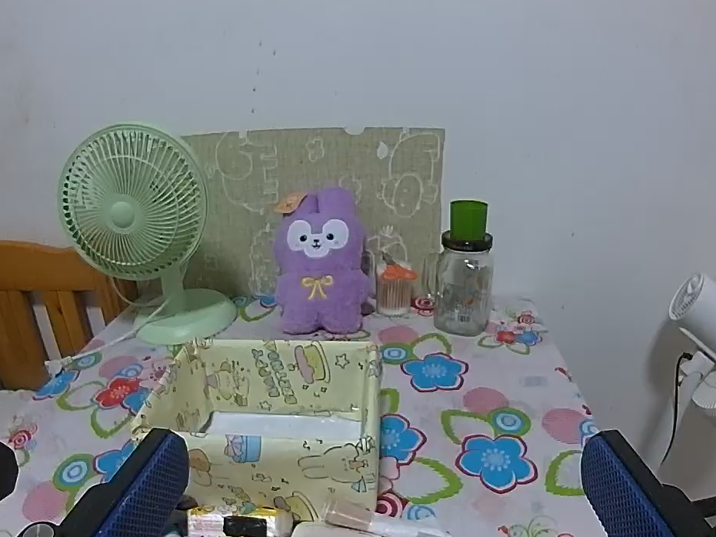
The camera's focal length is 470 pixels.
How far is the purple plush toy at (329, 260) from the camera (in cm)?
69.7
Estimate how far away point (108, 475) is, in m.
0.399
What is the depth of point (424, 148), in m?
0.715
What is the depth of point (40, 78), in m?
0.649
